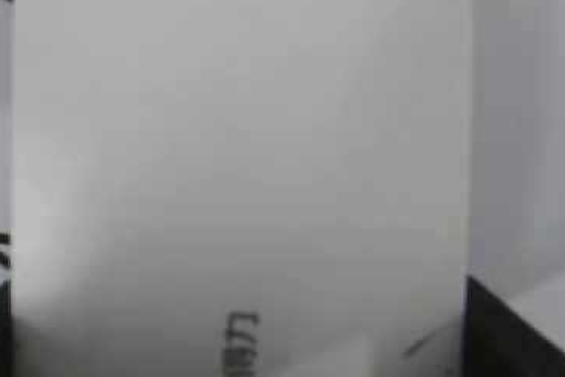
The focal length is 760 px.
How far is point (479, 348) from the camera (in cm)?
9.5
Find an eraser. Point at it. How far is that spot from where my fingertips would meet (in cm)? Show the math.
Where the fingertips would meet: pixel (234, 322), depth ~ 12.1 cm
Eraser: pixel (238, 192), depth ~ 10.0 cm
Ahead = object depth - fingertip depth = 10.0 - 12.1 = -2.1 cm
Right of the fingertips ~ 0.1 cm
Down from the fingertips ~ -2.2 cm
Distance = sqrt(ahead**2 + right**2 + down**2) = sqrt((-2.1)**2 + 0.1**2 + (-2.2)**2) = 3.0 cm
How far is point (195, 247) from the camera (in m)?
0.100
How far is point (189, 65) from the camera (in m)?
0.100
